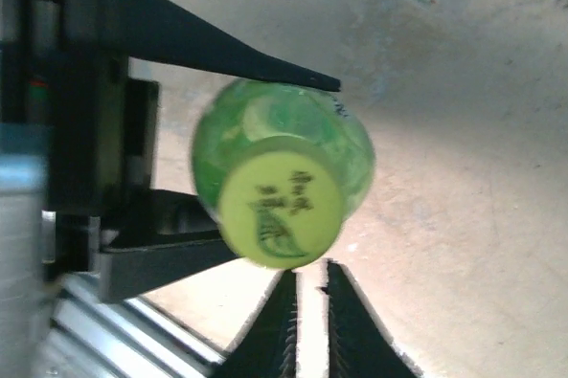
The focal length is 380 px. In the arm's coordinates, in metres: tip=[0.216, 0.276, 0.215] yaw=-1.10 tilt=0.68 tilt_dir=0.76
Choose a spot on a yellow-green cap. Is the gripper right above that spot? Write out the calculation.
Yellow-green cap: at (282, 203)
Where the gripper would land: (373, 241)
Error right in the picture ≈ -0.003 m
Error up in the picture ≈ 0.021 m
Picture right, in the arm's axes = (cos(yaw), sin(yaw)) = (cos(-1.10), sin(-1.10)) = (0.454, -0.891)
Picture up, in the arm's axes = (-sin(yaw), cos(yaw)) = (0.891, 0.454)
Move = error right * picture right + error up * picture up = -0.003 * (0.454, -0.891) + 0.021 * (0.891, 0.454) = (0.017, 0.012) m
Goal = tip + move = (0.216, 0.276) + (0.017, 0.012) = (0.233, 0.288) m
Distance to move = sqrt(0.017^2 + 0.012^2) = 0.021 m
Lined up (within 0.02 m)? 0.021 >= 0.02, so no
